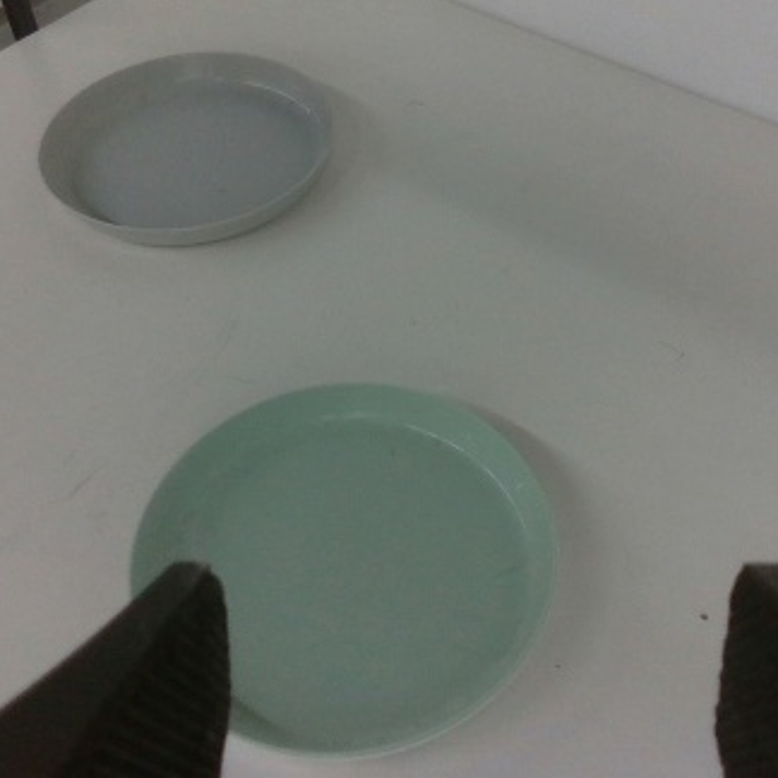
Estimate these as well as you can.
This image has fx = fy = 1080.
Question: How far must the end effector move forward until its tips are level with the mint green bowl at pixel (358,510)? Use centimeters.
Answer: 35.2 cm

Question: What is the lateral distance, with direction, from the gripper tips to the mint green bowl at pixel (358,510)? Use centimeters.
Answer: left 3.7 cm

